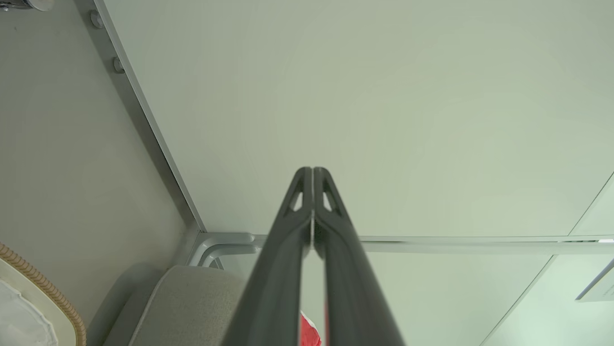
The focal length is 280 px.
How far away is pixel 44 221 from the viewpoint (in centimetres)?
46.1

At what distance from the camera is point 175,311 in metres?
0.592

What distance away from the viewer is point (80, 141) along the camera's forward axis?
1.750 ft

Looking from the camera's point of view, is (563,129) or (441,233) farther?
(441,233)

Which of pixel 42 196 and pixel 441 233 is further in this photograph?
pixel 441 233

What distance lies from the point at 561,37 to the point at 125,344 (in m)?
1.013

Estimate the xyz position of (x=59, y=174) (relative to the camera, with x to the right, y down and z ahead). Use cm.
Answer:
(-46.2, 0.3, 49.1)

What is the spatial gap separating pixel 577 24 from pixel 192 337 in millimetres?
915

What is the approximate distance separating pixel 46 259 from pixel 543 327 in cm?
163.1

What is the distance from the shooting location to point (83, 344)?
38.6 cm

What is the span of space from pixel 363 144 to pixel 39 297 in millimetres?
617

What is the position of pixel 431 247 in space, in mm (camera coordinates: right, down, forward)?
(388, 230, 859)

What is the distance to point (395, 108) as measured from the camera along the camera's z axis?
1.901ft

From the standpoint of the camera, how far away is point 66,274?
503 mm

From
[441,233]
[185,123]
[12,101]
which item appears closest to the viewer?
[12,101]

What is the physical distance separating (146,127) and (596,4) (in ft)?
3.240

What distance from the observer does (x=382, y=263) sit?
93.3 centimetres

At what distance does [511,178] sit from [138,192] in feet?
3.085

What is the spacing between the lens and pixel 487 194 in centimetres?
70.3

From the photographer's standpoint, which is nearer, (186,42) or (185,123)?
(186,42)

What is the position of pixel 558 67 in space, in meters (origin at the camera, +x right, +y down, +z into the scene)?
(0.470, -0.196, 0.487)

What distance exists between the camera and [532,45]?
47.0 centimetres

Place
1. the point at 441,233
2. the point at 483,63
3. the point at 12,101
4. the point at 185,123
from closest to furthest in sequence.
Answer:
the point at 12,101, the point at 483,63, the point at 185,123, the point at 441,233
